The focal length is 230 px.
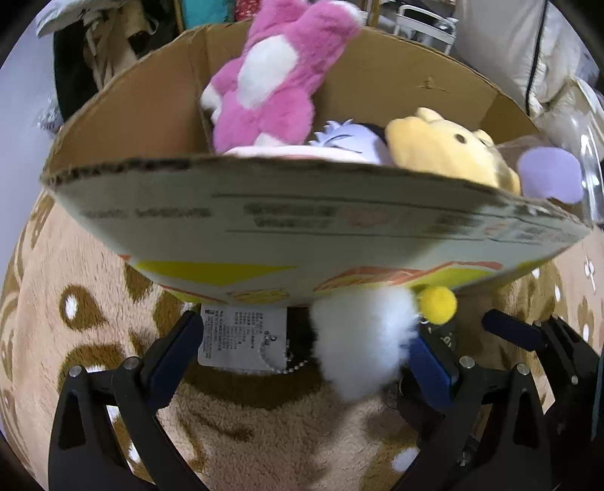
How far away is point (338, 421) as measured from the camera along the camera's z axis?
0.344ft

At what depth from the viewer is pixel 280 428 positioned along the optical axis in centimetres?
10.2

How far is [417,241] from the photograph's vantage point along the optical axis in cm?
5.0

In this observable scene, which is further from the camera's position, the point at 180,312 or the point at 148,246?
the point at 180,312

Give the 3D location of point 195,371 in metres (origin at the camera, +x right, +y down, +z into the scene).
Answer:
(-0.060, 0.073, 0.112)

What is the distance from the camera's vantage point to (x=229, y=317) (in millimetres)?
126

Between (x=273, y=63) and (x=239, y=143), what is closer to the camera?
(x=273, y=63)

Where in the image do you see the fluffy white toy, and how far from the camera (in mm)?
[362, 340], 81 mm

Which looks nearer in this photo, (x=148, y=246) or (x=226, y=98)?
(x=148, y=246)

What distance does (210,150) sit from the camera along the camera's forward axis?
15.8 cm

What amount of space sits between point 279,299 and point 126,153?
3.56 inches

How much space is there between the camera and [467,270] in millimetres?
76

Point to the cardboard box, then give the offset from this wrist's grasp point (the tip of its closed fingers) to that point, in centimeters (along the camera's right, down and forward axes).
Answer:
[317, 234], offset (0.4, -3.7, -8.3)

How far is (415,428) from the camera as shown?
76 millimetres

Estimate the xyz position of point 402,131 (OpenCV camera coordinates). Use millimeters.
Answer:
(51, -57, 96)

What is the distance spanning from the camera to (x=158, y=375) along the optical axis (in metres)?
0.060

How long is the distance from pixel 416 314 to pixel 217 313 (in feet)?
0.343

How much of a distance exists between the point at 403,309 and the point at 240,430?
0.111 m

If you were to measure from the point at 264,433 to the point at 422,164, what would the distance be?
16.5 cm
